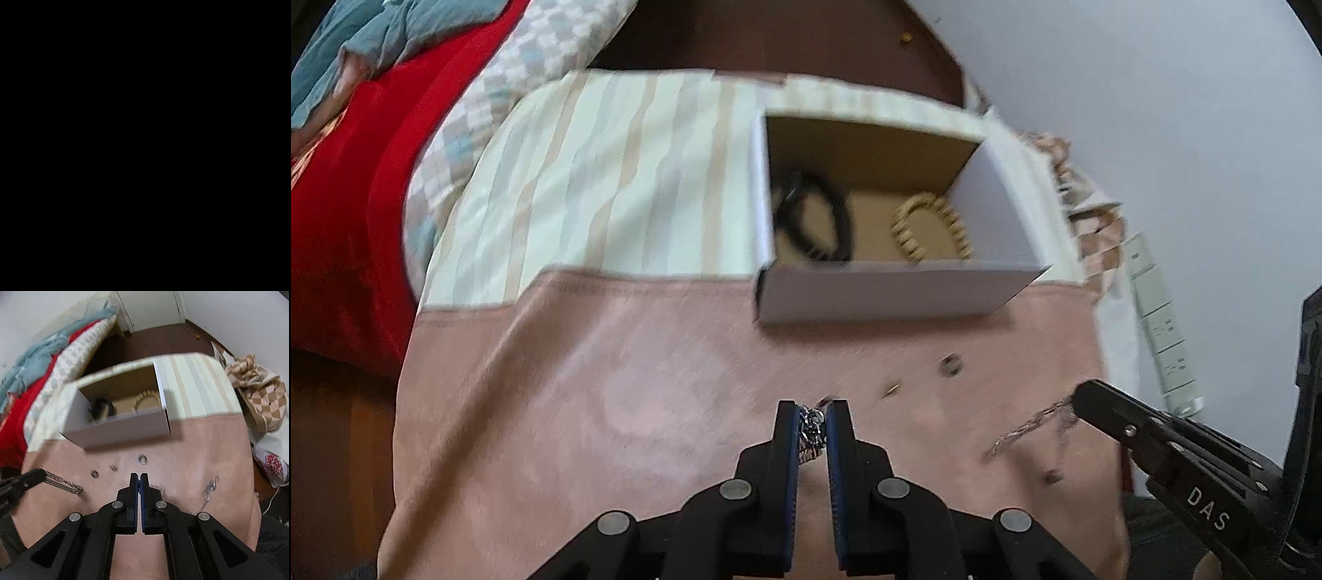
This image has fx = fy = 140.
1. what is distance between pixel (177, 369) and pixel (102, 444)
I need it in cm.
24.9
2. Of the two, pixel (177, 369) and pixel (65, 425), which is closest to the camera?
pixel (65, 425)
3. Not the pixel distance, the real one: how far is pixel (240, 365) from pixel (65, 425)? I need it in cm.
69.2
4. Pixel (182, 376) to pixel (189, 415), how far? I need it in cm.
11.3
